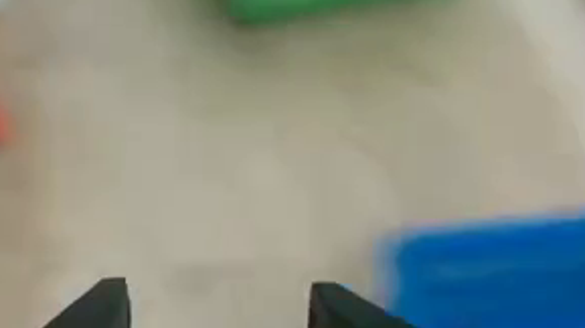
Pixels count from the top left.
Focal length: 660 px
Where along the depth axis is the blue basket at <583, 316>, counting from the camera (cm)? 26.4 centimeters
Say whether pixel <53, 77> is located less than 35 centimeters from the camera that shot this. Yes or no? Yes
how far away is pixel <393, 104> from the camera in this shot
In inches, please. 12.1 inches
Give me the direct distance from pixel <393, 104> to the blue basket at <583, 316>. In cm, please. 11.2 centimeters
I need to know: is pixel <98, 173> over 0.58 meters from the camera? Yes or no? No
